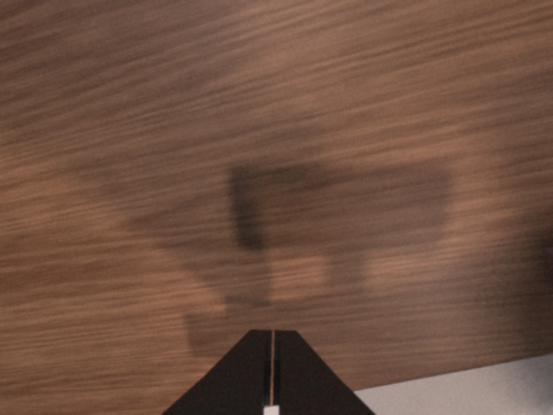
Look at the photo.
[request] How far does the camera sit from the spot at pixel (28, 346) in millimeters?
[reply] 138 mm
[request] How far does the camera sit from the spot at pixel (346, 2) in millimeters?
[reply] 77 mm
[request] How far does the camera sit from the spot at pixel (290, 322) in millimeters?
[reply] 118 mm
[request] How far does the camera sit from the spot at pixel (123, 406) in millimeters?
[reply] 148 mm
[request] How far does the camera sit from the spot at pixel (389, 289) in millimeters?
[reply] 108 mm
[request] How far does the camera sit from the spot at pixel (21, 324) in millimeters?
[reply] 133 mm
[request] Between the spot at pixel (28, 346) and the spot at pixel (290, 322), how far is it in millimeters?
[reply] 126 mm
